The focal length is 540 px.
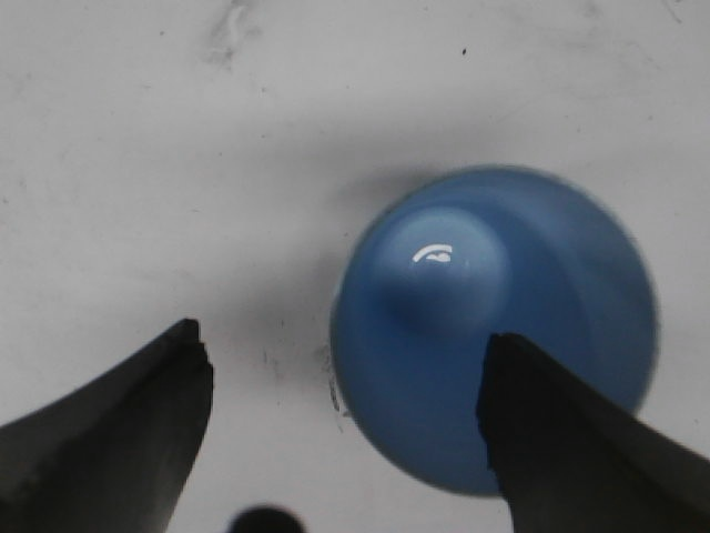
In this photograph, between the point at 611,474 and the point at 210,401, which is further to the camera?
the point at 210,401

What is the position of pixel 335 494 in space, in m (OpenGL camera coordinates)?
(-0.008, -0.097, -0.210)

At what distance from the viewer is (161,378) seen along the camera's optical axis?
91mm

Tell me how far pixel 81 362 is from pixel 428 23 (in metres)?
0.180

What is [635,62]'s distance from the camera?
201mm

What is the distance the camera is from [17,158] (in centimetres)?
20.2

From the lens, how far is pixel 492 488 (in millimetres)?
140

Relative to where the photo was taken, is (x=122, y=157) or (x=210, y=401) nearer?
(x=210, y=401)

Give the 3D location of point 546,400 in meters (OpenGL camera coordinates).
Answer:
(0.032, -0.027, -0.093)

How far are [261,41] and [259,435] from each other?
0.484 ft

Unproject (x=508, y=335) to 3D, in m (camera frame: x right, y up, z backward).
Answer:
(0.031, -0.019, -0.112)

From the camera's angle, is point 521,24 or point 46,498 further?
point 521,24

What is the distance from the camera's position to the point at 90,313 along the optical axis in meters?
0.205

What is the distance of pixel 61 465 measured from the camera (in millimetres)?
65

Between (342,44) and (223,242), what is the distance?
8.5 cm

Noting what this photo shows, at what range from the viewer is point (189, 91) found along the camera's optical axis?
0.659 feet

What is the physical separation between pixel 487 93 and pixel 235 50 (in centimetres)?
9.4

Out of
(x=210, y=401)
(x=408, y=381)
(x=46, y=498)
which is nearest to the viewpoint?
(x=46, y=498)

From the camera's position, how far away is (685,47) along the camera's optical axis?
201 millimetres

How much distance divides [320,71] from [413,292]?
89 mm

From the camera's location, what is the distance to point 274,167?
0.203 meters

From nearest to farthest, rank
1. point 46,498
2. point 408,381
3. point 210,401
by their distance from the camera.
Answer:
1. point 46,498
2. point 210,401
3. point 408,381

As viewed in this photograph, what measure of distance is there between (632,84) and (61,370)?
0.779ft
